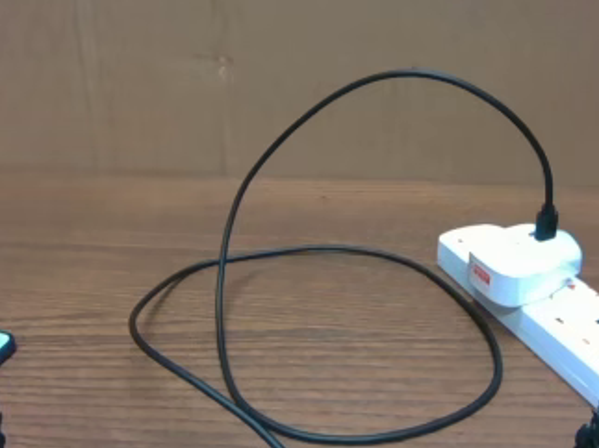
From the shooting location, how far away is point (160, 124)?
635mm

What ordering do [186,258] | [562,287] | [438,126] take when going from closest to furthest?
[562,287] → [186,258] → [438,126]

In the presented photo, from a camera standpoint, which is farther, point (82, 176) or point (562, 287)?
point (82, 176)

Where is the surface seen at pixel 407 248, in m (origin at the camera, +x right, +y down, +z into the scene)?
(0.090, 0.021, 0.501)

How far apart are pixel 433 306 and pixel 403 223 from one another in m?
0.126

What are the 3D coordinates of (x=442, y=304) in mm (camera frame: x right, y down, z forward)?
(102, 57, 430)

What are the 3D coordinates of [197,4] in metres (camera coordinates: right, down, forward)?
(-0.098, -0.212, 0.574)

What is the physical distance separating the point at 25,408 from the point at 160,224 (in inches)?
8.95

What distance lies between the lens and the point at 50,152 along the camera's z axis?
2.194 ft

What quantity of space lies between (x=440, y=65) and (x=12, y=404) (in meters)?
0.450

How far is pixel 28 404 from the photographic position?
35.5cm

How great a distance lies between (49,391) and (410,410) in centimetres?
21.5

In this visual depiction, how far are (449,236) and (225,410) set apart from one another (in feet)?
0.701

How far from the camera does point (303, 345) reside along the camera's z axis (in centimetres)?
39.7

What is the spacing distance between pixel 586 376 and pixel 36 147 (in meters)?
0.587

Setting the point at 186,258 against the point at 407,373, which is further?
the point at 186,258

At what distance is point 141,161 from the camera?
2.158ft

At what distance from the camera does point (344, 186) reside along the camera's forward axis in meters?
0.620

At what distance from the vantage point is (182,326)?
41.7 centimetres

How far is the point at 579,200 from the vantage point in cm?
57.5

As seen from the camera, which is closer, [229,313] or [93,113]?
[229,313]

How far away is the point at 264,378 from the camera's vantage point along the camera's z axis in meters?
0.369

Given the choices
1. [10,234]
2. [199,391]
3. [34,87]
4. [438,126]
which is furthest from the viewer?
[34,87]
